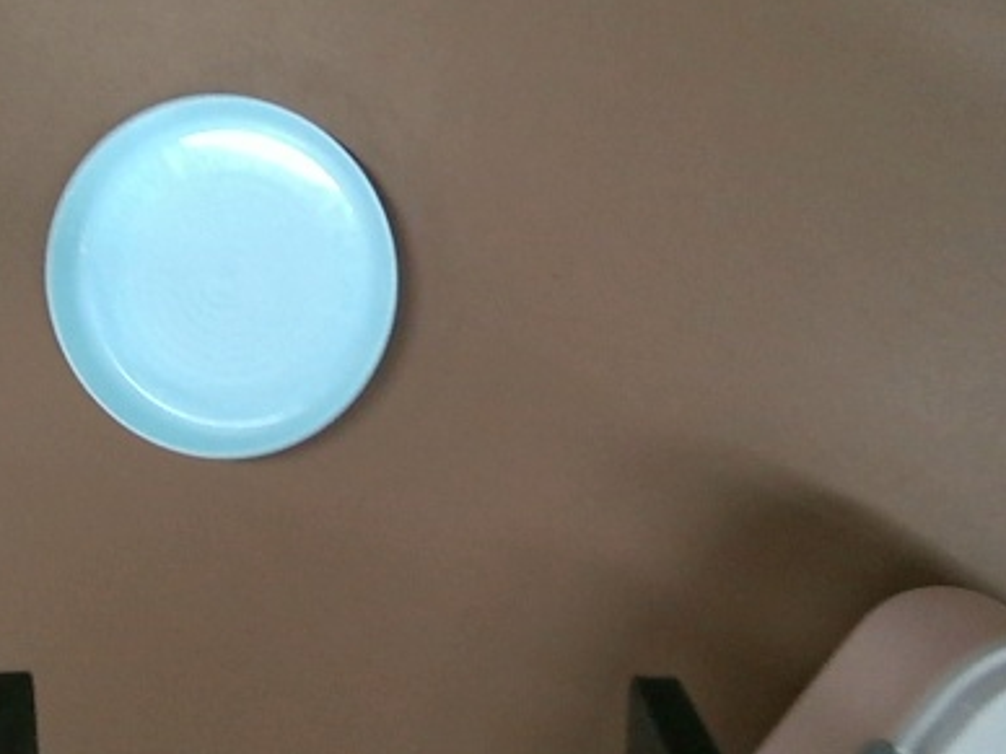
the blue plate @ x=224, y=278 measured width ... 18.7 centimeters
